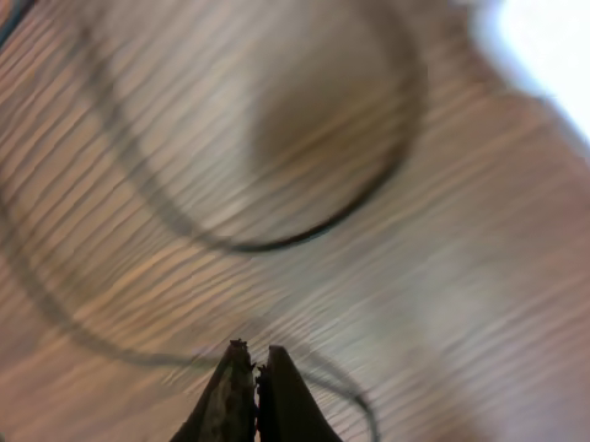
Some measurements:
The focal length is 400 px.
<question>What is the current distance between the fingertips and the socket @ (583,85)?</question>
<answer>7.6 inches away.</answer>
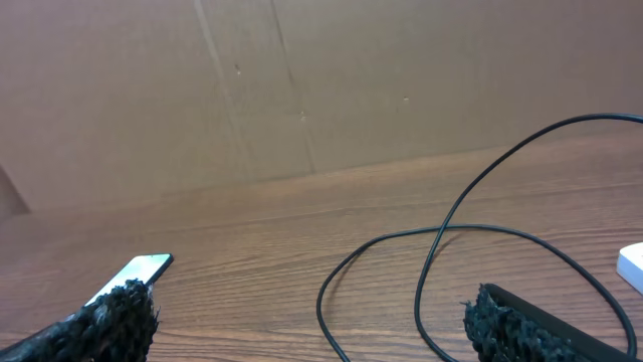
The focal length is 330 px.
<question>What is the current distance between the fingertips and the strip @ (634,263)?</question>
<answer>12.5 inches away.</answer>
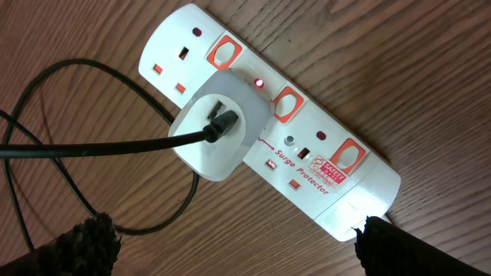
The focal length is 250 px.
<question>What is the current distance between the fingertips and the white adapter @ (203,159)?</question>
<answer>2.7 inches away.</answer>
